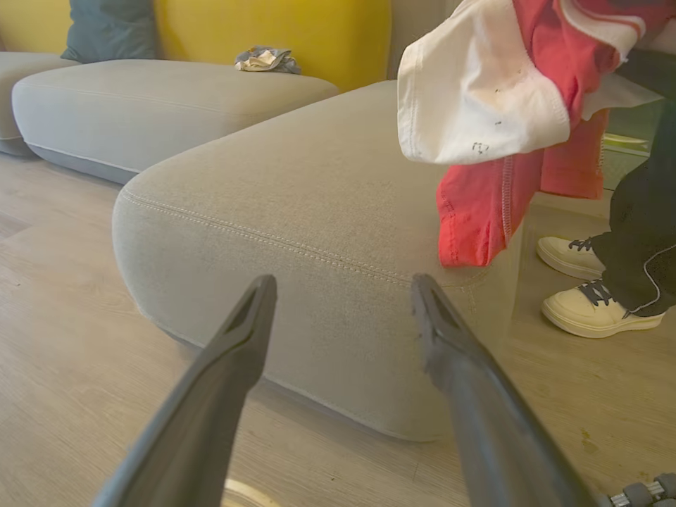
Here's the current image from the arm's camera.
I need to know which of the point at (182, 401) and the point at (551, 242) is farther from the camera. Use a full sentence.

As for the point at (182, 401) and the point at (551, 242), the farther away is the point at (551, 242).

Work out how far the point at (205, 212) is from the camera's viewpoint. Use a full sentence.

In this image, the depth of the point at (205, 212) is roughly 0.434 m.

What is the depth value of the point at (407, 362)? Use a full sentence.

Looking through the camera, the point at (407, 362) is about 0.361 m away.

